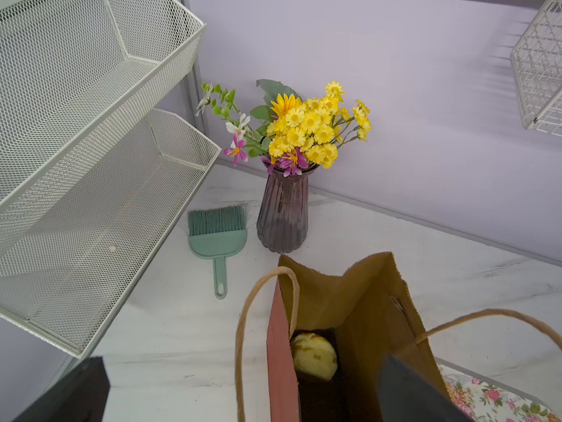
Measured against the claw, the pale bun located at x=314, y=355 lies right.
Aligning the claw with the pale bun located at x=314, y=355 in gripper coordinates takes 82 mm to the right and 225 mm down.
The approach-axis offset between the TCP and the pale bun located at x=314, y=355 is 186 mm.
